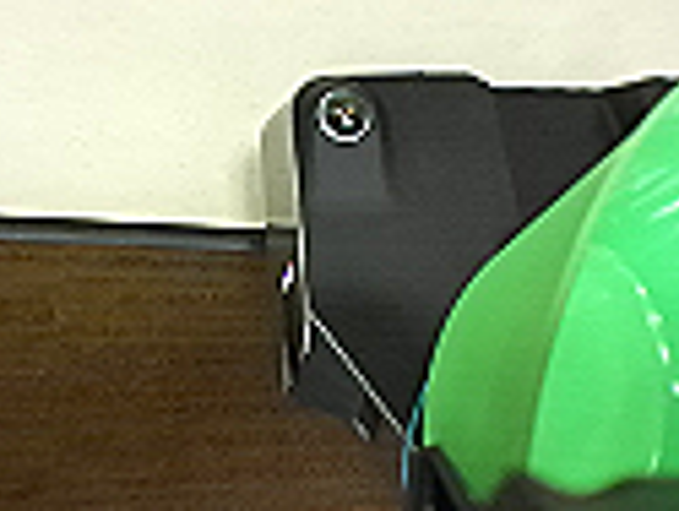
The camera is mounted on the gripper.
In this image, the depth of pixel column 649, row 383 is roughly 7.2 inches.
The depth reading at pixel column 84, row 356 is 27.8 inches.
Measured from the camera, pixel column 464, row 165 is 20.2 inches away.
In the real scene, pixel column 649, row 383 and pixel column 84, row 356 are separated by 28.0 inches, point to point.
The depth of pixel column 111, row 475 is 27.1 inches.
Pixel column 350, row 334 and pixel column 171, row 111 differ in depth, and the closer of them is pixel column 350, row 334.
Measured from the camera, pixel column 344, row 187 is 19.1 inches away.
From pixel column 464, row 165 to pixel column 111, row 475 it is 24.5 inches.
